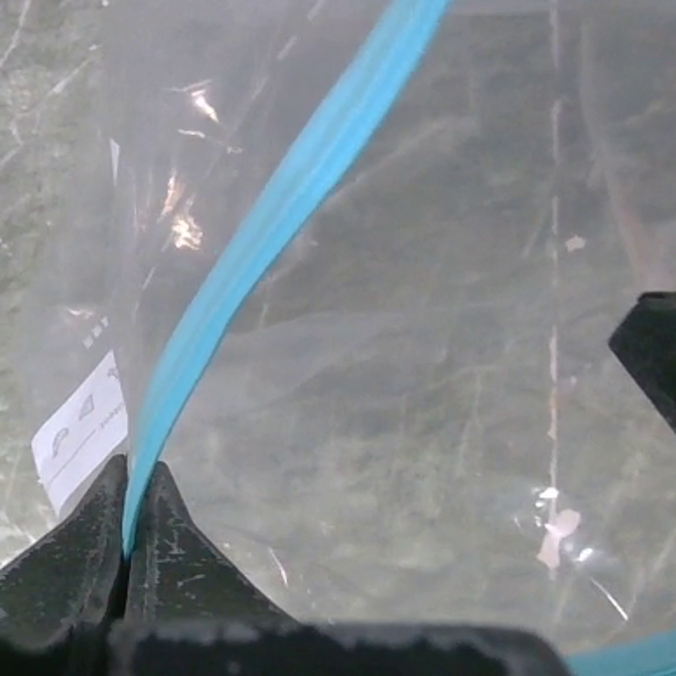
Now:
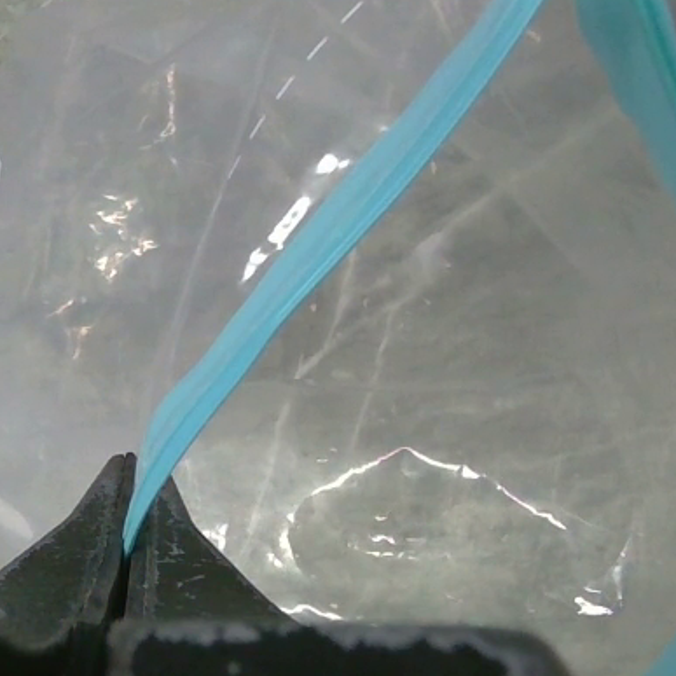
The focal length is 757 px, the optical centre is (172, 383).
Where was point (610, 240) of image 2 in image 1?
[431, 225]
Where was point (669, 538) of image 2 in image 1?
[484, 455]
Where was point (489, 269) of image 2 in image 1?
[346, 247]
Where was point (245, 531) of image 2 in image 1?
hidden
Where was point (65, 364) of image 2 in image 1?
out of view
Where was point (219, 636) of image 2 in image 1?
on the gripper
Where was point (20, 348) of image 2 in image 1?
out of view
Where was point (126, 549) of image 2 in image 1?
on the gripper
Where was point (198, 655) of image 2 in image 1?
on the gripper
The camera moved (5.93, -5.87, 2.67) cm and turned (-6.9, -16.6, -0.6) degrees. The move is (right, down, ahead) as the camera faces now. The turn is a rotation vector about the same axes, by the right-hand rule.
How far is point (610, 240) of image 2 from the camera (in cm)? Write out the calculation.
Match in image 1: (431, 225)
Lens distortion: small
With the camera's turn undone = (431, 225) rotated by (6.9, 16.6, 0.6) degrees = (731, 96)
Shift in y = 96 − 240 = -144 px
Pixels from centre = 96 − 383 = -287 px
Depth = (focal length × move down − pixels from centre × move ahead) / shift = (757 × (-5.87) − (-287) × 2.67) / (-144) = (-4443.59 − (-766.29)) / (-144) = -3677.3 / (-144) = 25.5 cm
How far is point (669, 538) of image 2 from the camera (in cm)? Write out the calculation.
Match in image 1: (484, 455)
Lens distortion: too large to triangulate
Estimated depth ≈ 26.4 cm
